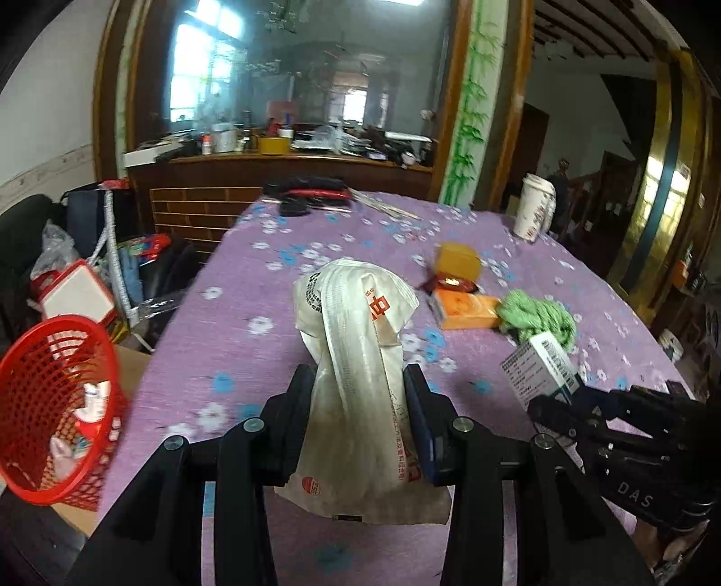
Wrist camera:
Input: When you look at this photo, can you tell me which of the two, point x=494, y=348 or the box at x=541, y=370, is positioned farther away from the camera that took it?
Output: point x=494, y=348
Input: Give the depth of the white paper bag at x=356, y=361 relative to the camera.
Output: 98mm
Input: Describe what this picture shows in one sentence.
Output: A black robotic gripper holds a whitish bag above a table with a purple flowered cloth, with small boxes, a green cloth and another robot gripper nearby in a cluttered room.
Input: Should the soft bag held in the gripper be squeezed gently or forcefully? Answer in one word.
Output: Gently
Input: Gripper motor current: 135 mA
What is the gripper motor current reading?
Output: 135 mA
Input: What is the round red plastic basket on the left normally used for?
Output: It is normally used for holding loose items or rubbish.
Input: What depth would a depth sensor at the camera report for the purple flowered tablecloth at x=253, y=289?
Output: 325mm
